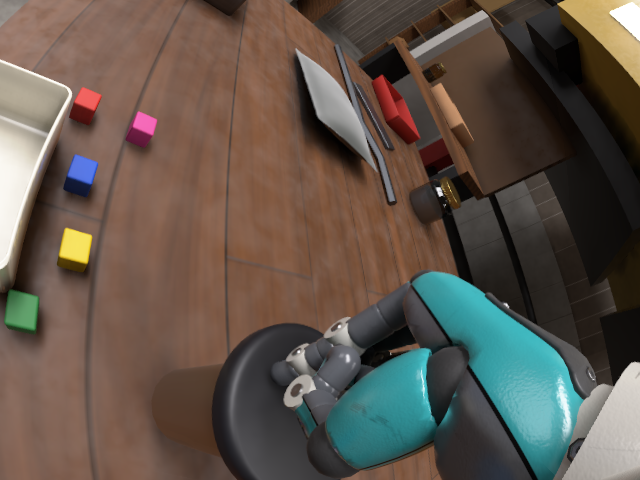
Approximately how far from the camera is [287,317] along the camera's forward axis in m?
0.325

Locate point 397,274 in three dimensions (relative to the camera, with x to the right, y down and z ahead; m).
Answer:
(0.141, 0.063, 0.566)

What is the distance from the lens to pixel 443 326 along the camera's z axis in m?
0.062

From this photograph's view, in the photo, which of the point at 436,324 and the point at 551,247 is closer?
the point at 436,324

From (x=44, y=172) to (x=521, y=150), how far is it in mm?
1912

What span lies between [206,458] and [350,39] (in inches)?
238.69

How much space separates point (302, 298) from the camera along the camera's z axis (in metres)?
0.354

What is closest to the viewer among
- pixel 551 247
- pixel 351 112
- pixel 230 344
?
pixel 230 344

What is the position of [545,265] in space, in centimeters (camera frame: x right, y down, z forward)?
(269.9, 30.5, 315.3)

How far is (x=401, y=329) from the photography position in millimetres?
98

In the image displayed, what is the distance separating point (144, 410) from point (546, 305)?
4.035 meters

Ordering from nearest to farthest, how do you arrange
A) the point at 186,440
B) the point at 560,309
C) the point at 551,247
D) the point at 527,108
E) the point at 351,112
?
1. the point at 186,440
2. the point at 351,112
3. the point at 527,108
4. the point at 560,309
5. the point at 551,247

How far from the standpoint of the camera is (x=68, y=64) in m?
0.210

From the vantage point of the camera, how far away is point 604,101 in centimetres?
102.0

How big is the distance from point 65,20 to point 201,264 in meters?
0.321

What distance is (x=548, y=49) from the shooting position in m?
1.089

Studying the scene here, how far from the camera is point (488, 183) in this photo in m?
1.585

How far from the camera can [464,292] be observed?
6.8 centimetres

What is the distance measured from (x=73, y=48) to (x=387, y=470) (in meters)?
0.623

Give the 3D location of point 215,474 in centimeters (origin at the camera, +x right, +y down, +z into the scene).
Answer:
(-8.2, 18.5, 19.5)

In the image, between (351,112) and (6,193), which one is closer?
(6,193)

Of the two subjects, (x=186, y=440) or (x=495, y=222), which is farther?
(x=495, y=222)

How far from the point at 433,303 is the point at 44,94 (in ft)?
0.891
